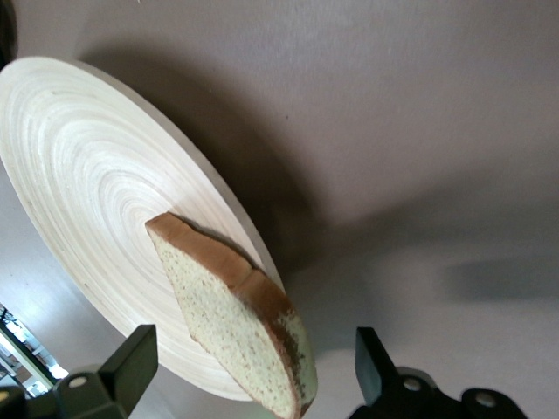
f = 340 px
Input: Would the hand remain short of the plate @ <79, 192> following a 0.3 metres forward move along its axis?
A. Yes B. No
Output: B.
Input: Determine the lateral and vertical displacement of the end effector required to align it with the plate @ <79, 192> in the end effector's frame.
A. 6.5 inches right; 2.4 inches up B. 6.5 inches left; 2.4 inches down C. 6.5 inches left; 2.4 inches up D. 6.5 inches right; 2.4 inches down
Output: C.
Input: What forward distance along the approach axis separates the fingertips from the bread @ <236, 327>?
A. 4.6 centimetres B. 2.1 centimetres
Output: B.
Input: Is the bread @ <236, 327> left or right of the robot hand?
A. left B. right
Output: A.
